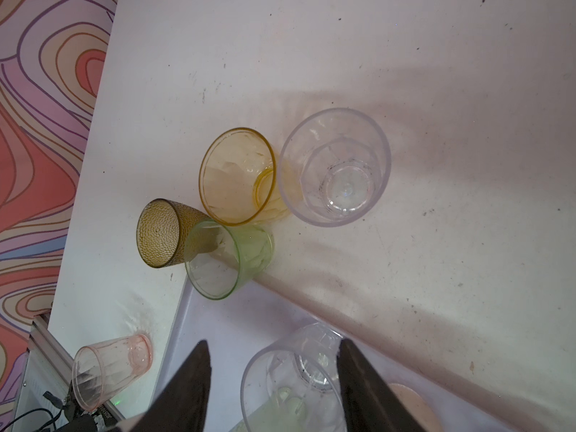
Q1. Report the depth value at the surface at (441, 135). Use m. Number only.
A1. 0.239

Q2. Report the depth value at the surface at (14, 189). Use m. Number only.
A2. 0.437

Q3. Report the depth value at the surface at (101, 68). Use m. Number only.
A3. 0.509

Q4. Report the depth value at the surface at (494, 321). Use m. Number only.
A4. 0.211

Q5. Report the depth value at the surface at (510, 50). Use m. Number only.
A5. 0.225

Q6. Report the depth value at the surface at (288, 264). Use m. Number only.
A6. 0.285

